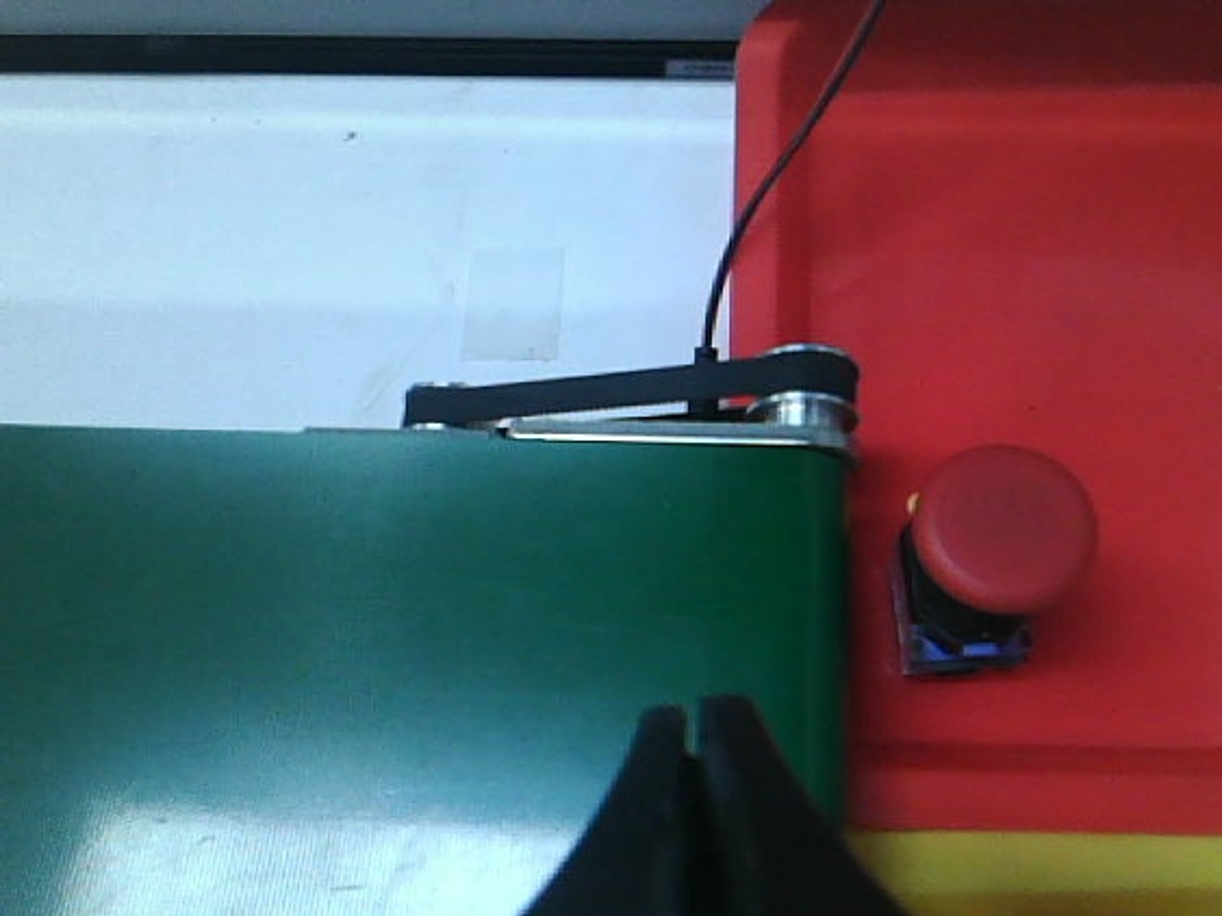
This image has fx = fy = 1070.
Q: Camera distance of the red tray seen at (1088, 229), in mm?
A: 337 millimeters
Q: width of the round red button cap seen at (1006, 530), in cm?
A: 3.7 centimeters
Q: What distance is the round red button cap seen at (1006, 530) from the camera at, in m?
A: 0.228 meters
